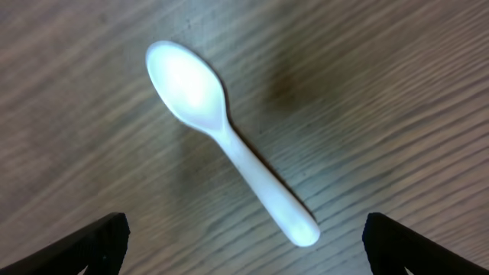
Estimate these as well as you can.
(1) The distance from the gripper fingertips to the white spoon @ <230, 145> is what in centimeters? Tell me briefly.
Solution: The separation between the fingertips and the white spoon @ <230, 145> measures 6.3 cm.
